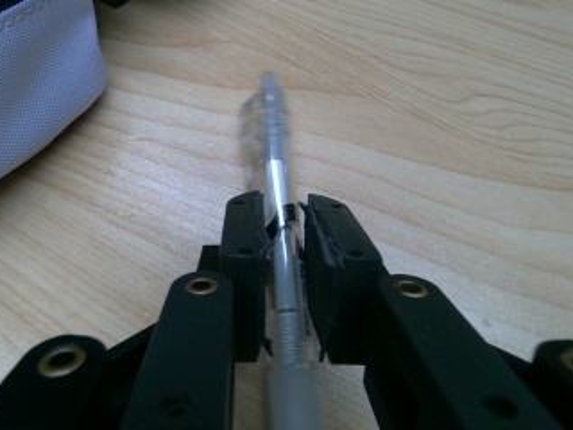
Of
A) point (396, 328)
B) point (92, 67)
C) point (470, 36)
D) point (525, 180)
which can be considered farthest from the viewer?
point (470, 36)

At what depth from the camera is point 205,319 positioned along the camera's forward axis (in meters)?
0.061

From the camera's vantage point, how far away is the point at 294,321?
0.088 metres

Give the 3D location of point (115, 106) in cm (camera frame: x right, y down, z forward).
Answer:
(-5.9, -3.7, 12.9)

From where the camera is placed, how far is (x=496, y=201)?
134mm

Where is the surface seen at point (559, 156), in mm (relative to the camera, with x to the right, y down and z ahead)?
(97, -21, 147)

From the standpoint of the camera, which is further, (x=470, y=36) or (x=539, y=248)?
(x=470, y=36)

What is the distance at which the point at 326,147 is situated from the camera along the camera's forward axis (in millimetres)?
134

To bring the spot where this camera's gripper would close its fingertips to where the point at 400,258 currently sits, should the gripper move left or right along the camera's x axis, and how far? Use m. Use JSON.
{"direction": "right", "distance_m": 0.035}

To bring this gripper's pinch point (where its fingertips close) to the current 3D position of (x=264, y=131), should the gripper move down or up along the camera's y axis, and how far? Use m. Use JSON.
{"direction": "up", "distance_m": 0.034}

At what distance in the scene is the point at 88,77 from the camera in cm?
11.5

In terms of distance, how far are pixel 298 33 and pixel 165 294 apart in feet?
0.379

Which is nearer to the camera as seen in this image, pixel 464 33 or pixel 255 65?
pixel 255 65

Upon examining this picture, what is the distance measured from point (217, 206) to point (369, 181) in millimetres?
50

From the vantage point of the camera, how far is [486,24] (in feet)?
0.578

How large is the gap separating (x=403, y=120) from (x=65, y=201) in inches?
4.60

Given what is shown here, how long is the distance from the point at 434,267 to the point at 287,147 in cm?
5.8

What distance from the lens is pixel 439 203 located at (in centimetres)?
13.0

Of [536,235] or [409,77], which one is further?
[409,77]

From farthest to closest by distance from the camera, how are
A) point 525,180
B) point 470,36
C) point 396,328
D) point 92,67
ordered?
1. point 470,36
2. point 525,180
3. point 92,67
4. point 396,328

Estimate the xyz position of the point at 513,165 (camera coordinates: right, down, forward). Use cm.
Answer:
(7.8, -1.7, 14.2)

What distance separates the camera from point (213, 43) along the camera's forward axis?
0.488 ft

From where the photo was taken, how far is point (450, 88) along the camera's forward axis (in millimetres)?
155

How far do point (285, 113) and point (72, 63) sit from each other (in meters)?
0.069

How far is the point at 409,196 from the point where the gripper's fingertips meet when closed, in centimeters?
4.6

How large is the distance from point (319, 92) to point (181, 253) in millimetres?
78

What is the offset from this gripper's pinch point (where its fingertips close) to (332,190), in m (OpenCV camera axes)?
(0.016, -0.014, 0.014)
